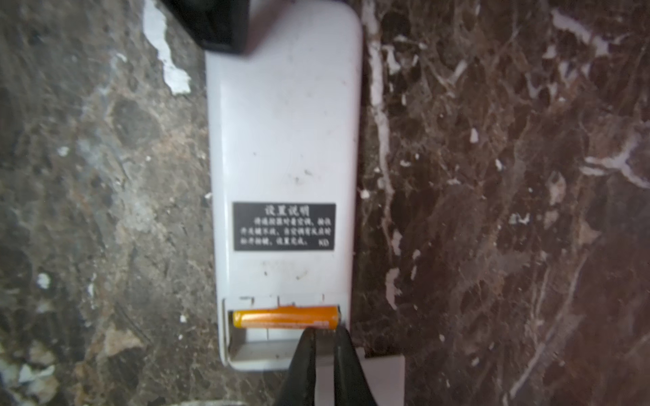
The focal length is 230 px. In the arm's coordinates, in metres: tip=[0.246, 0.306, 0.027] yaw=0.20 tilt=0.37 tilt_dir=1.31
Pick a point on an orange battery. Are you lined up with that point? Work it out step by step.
Orange battery: pixel (283, 317)
Going straight down, the gripper lands at: (319, 339)
Error right in the image ≈ -0.015 m
Error up in the image ≈ 0.011 m
Image right, in the arm's axes = (cos(yaw), sin(yaw)) = (cos(0.20), sin(0.20)) = (0.980, 0.199)
Image up, in the arm's axes = (-sin(yaw), cos(yaw)) = (-0.199, 0.980)
Move = error right × image right + error up × image up = -0.015 × (0.980, 0.199) + 0.011 × (-0.199, 0.980) = (-0.017, 0.008) m
Target = tip + move = (0.246, 0.306) + (-0.017, 0.008) = (0.229, 0.314) m
Length of the move = √((-0.017)² + 0.008²) = 0.019 m
Lined up (within 0.02 m)? 0.019 < 0.02, so yes
